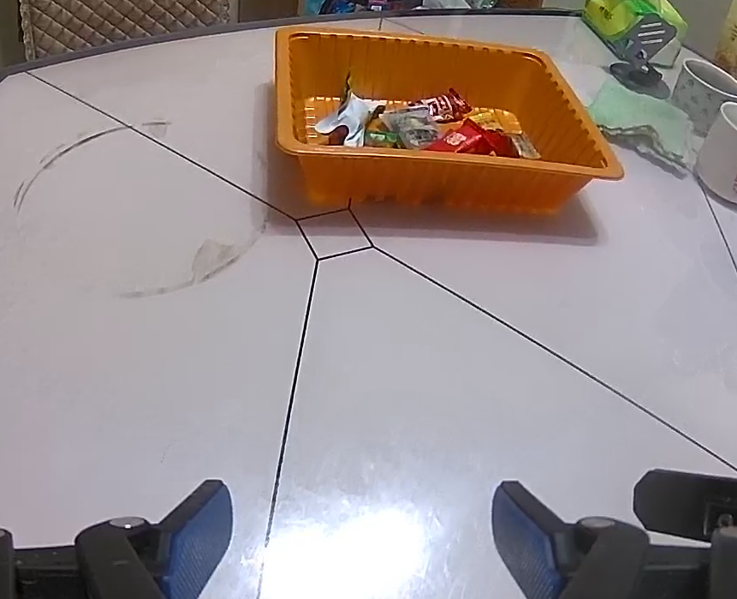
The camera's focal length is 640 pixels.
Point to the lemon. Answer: Can't see any lemon
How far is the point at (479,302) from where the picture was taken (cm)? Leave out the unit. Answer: 46.1
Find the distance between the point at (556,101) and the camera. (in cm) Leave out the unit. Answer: 57.6
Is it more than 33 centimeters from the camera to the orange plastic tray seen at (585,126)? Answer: Yes
